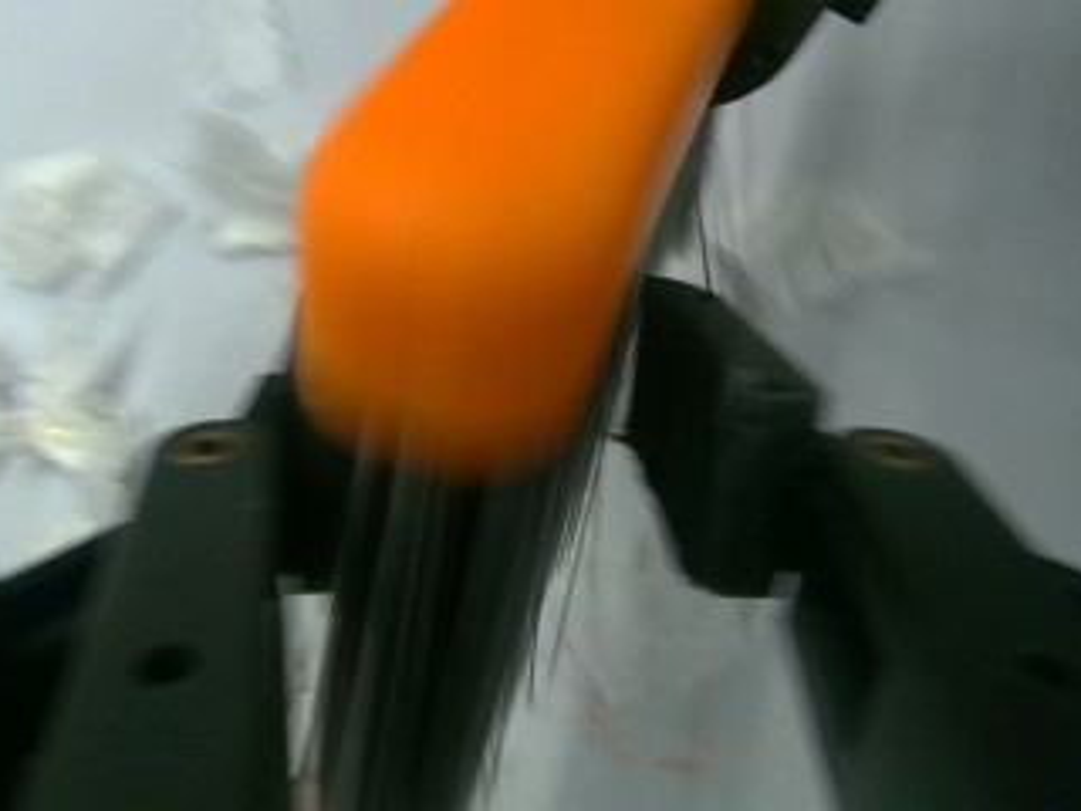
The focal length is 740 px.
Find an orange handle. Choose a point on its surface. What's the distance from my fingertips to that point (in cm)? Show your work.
Where the fingertips would meet: pixel (495, 373), depth ≈ 10.8 cm
Orange handle: pixel (494, 163), depth ≈ 6.7 cm
Ahead = object depth - fingertip depth = 6.7 - 10.8 = -4.1 cm
Right of the fingertips ≈ -0.2 cm
Down from the fingertips ≈ -1.7 cm
Distance = √(ahead² + right² + down²) = √((-4.1)² + (-0.2)² + (-1.7)²) = 4.4 cm
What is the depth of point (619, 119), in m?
0.07
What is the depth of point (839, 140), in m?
0.21
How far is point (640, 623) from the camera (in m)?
0.17
